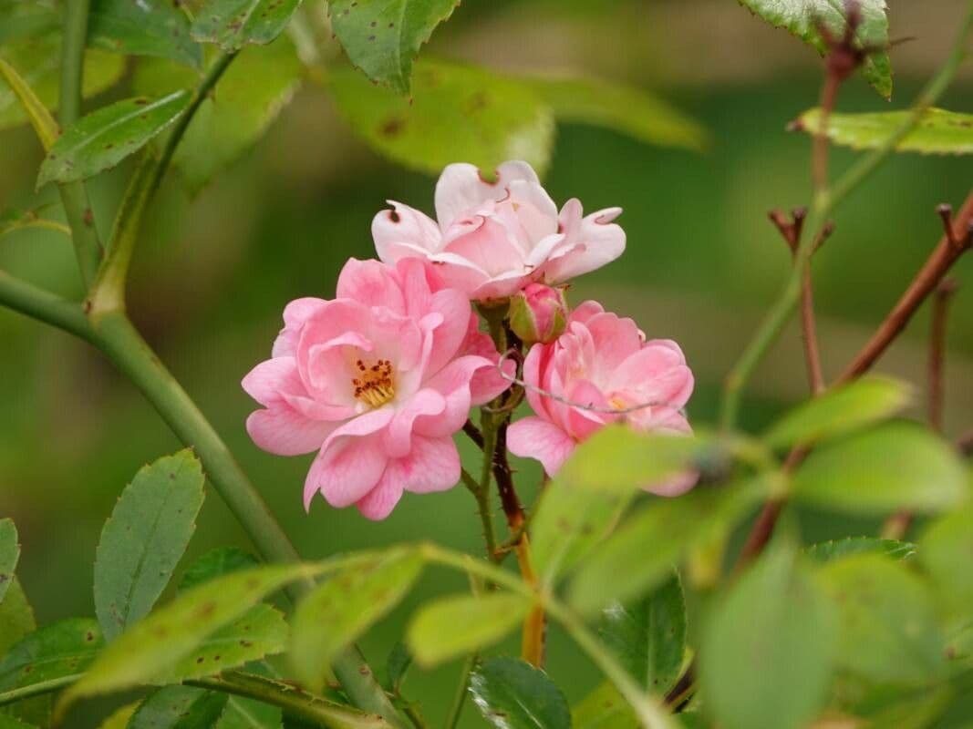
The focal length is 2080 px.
Does the thin spider silk thread sit beyond the 18 inches mark from the camera? Write 1 for yes and 0 for no.
0
Does the rose flower cluster sit beyond the 9 inches mark from the camera? Write 1 for yes and 0 for no.
1
Does the pale pink rose flower at [375, 385] sit beyond the 30 inches mark from the camera? Write 1 for yes and 0 for no.
0
Does the point at [658, 553] sit beyond the 8 inches mark from the camera? Write 1 for yes and 0 for no.
1
Does the point at [912, 494] sit beyond the 5 inches mark from the camera? Write 1 for yes and 0 for no.
1
